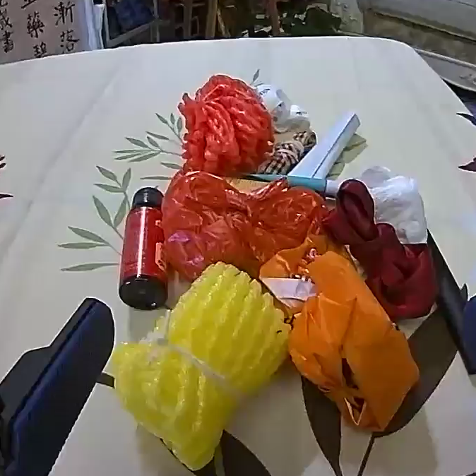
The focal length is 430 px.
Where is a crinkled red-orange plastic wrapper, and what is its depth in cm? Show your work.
Position in the image: (212, 222)
Edge pixels: (163, 225), (321, 225)
Apparent span = 321 − 163 = 158 px
Real span ≈ 7.4 cm
Depth = focal length × real span ÷ apparent span = 430 × 7.4 ÷ 158 = 20.1 cm
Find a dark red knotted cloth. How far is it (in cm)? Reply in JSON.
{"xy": [400, 270], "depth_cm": 18.8}
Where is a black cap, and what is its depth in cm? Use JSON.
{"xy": [145, 197], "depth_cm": 23.2}
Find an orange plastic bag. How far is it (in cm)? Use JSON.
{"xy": [345, 344], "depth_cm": 14.4}
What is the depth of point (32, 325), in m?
0.18
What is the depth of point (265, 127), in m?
0.27
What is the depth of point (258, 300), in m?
0.15
